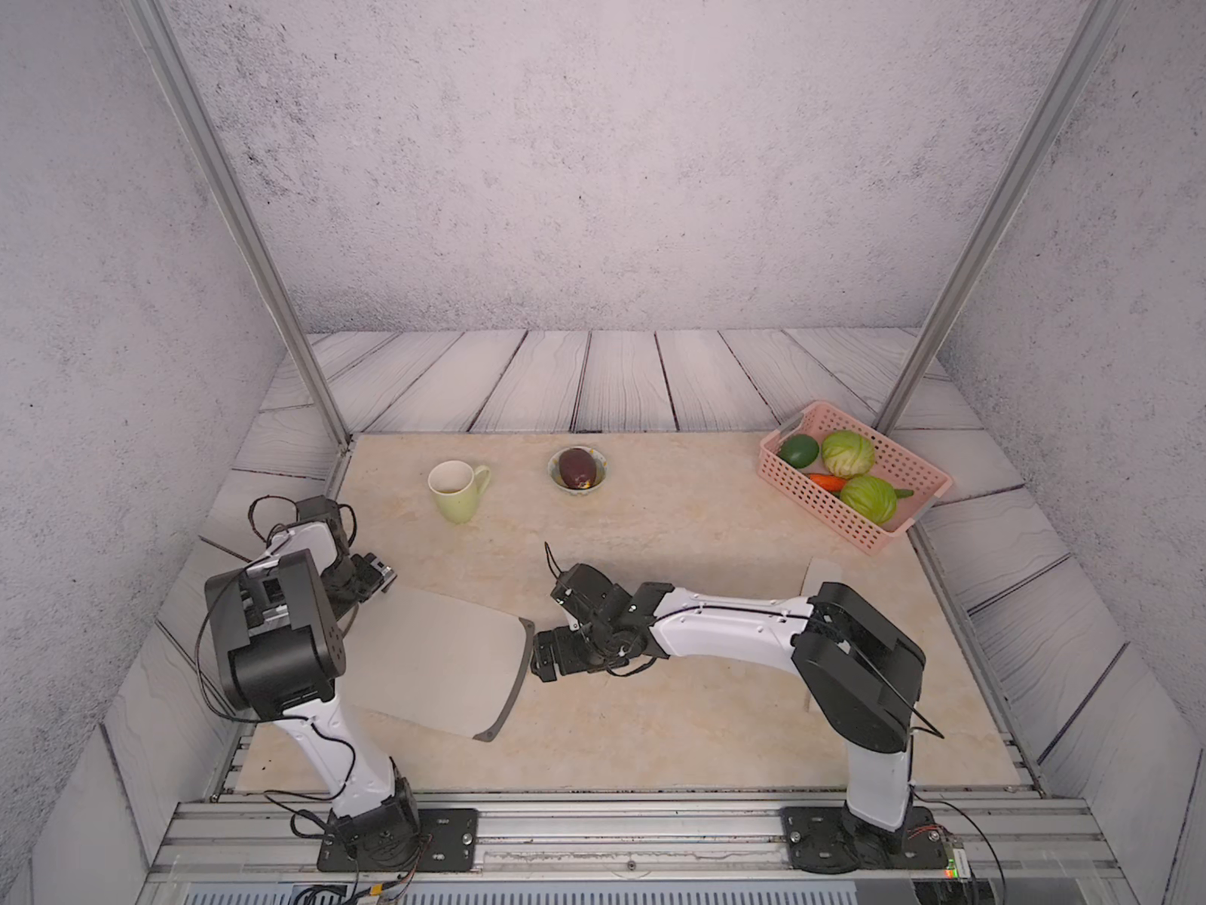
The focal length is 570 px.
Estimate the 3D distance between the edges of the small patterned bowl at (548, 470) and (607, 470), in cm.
11.6
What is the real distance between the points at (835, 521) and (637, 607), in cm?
56.0
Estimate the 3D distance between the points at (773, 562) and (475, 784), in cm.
61.2
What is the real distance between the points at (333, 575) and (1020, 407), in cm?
106.2
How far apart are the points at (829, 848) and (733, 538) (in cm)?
49.6
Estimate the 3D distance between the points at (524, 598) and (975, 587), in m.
0.78
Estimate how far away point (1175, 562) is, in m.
0.65
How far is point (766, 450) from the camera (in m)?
1.11
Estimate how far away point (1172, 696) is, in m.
0.66
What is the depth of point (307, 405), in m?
1.15
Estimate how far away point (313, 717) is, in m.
0.54
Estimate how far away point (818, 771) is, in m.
0.81
